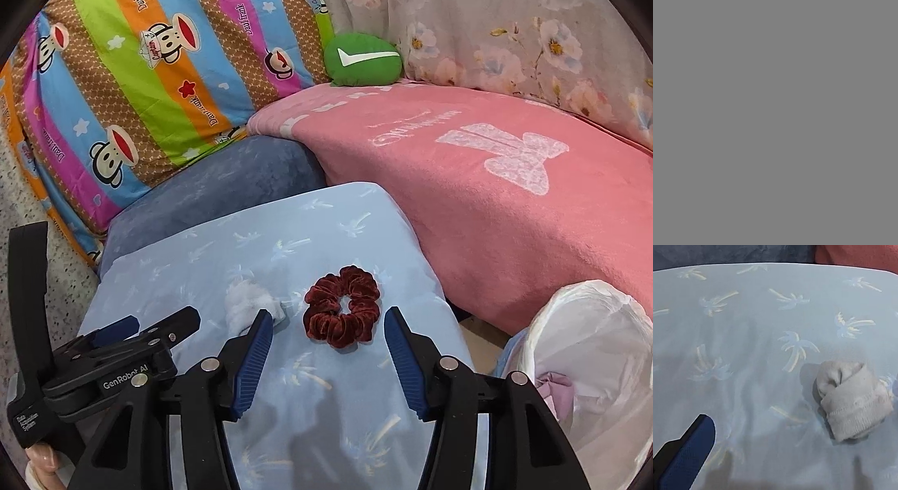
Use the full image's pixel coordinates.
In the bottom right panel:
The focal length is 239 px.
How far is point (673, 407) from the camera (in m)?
0.18
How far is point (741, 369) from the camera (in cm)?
22.1
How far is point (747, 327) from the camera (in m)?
0.26
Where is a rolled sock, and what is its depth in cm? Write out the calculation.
Location: (852, 402)
Edge pixels: (840, 360), (869, 431)
Size in pixels = √((869 - 840)² + (431 - 360)²) = 77 px
Actual size ≈ 6.0 cm
Depth = focal length × actual size / size in pixels = 239 × 6.0 / 77 = 18.6 cm
